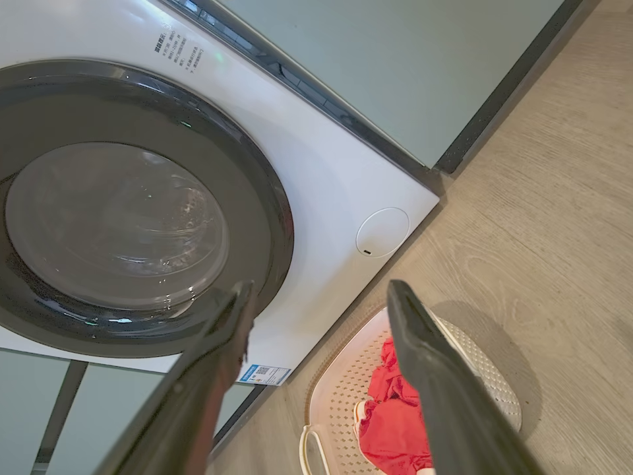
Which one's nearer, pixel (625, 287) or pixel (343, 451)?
pixel (625, 287)
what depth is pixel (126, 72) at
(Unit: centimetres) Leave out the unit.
35.0
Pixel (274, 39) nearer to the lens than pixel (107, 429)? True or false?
true
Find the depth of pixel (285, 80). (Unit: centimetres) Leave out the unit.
43.9
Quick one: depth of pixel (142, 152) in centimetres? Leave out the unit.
43.7
